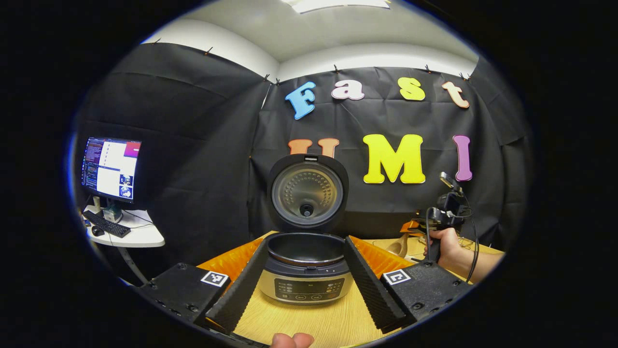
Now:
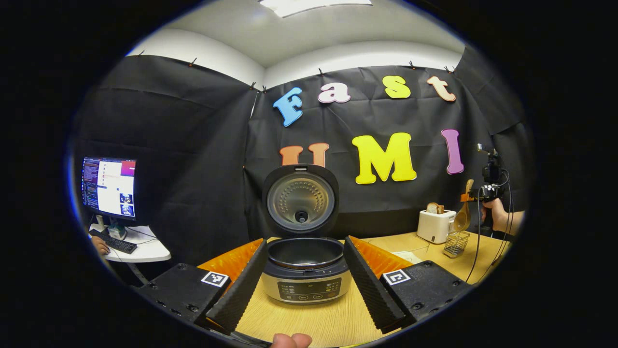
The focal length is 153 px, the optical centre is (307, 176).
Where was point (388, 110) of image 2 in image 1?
[402, 111]
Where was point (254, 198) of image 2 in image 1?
[258, 189]
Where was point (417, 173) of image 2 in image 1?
[426, 177]
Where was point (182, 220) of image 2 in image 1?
[182, 206]
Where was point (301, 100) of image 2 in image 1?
[313, 95]
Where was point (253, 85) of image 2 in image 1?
[266, 77]
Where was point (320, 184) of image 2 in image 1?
[329, 177]
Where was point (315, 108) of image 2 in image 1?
[327, 103]
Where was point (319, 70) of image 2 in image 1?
[334, 67]
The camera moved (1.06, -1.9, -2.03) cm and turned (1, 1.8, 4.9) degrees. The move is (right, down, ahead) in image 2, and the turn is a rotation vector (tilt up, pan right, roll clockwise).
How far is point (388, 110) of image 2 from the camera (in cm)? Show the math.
In image 1: (402, 111)
Lens distortion: too large to triangulate
Depth ≈ 70.4 cm
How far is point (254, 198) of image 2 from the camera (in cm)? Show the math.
In image 1: (258, 189)
Lens distortion: small
Without the rotation = (258, 189) rotated by (-1, -1.8, -4.9) degrees = (254, 196)
Disparity in y = 196 - 198 = -2 px, too small to triangulate
Depth ≈ 97.7 cm
